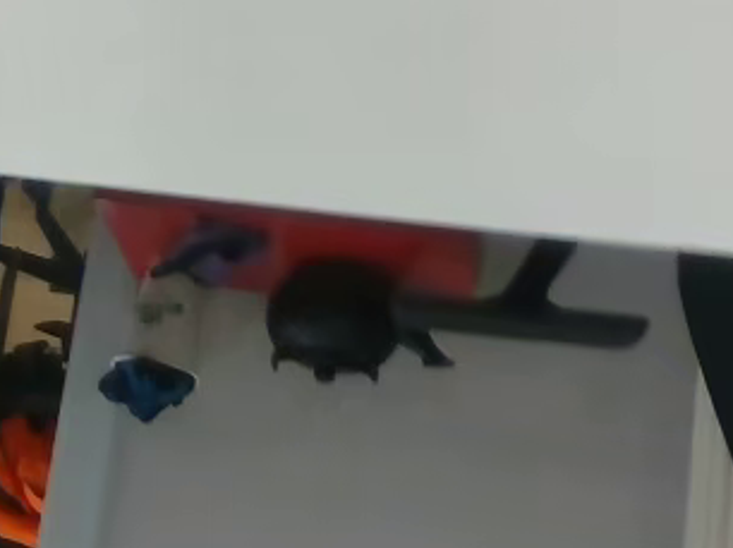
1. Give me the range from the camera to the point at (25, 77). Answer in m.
The camera is separated from the point at (25, 77) by 0.565 metres.
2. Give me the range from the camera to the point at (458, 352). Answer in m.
The camera is separated from the point at (458, 352) by 1.415 metres.
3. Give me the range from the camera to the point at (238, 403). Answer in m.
The camera is separated from the point at (238, 403) by 1.455 metres.
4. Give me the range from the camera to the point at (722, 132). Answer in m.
The camera is separated from the point at (722, 132) by 0.532 metres.
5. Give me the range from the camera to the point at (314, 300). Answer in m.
The camera is separated from the point at (314, 300) by 1.382 metres.
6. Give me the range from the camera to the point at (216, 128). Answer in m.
The camera is separated from the point at (216, 128) by 0.588 metres.
